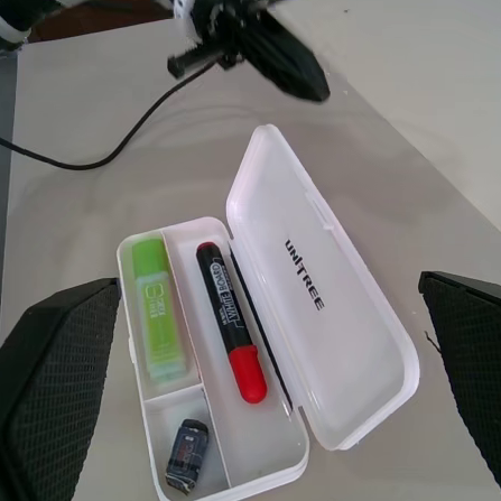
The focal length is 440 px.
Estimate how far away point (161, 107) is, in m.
0.496
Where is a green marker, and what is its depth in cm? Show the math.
Position in the image: (164, 353)
Edges: (141, 312), (173, 307)
Size in pixels = √((173 - 141)² + (312 - 307)²) = 32 px
Physical size ≈ 2.2 cm
Depth = focal length × physical size / size in pixels = 440 × 2.2 / 32 = 30.3 cm
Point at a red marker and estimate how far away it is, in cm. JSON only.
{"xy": [241, 350], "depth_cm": 28.6}
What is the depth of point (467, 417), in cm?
8.2
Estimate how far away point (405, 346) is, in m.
0.192
